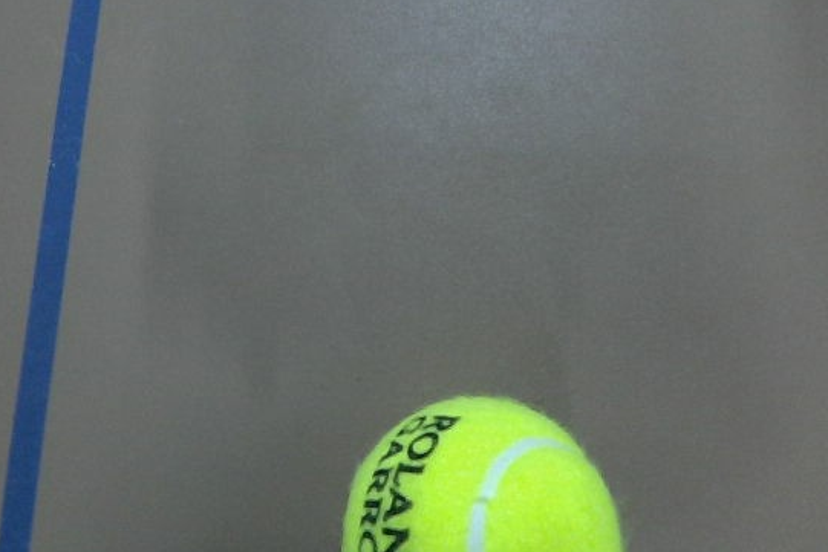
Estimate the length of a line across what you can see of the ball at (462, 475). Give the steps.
Actual size ≈ 5.8 cm
Opposite edges: (355, 475), (600, 475)
Apparent size = 600 - 355 = 245 px
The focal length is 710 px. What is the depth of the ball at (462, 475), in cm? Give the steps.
Depth = focal length · actual size / apparent size = 710 · 5.8 / 245 = 16.8 cm
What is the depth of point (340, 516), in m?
0.215
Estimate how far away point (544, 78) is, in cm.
23.4
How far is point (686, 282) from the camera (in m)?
0.223
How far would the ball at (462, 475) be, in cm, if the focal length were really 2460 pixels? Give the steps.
Depth = focal length · actual size / apparent size = 2460 · 5.8 / 245 = 58.2 cm
